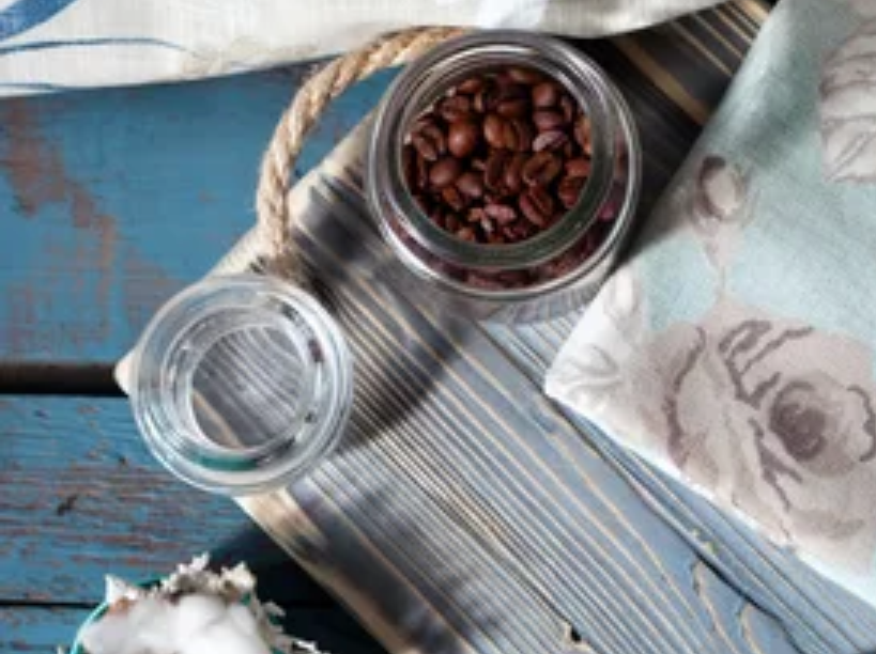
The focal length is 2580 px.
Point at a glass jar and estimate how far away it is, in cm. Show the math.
Pixel: (543, 251)
Edge pixels: (460, 36), (553, 312)
Size in pixels = √((553 − 460)² + (312 − 36)²) = 291 px
Real size ≈ 7.8 cm
Distance from the camera = focal length × real size / size in pixels = 2580 × 7.8 / 291 = 69.2 cm
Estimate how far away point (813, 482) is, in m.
0.70
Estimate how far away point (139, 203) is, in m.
0.78
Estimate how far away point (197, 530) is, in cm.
77.3
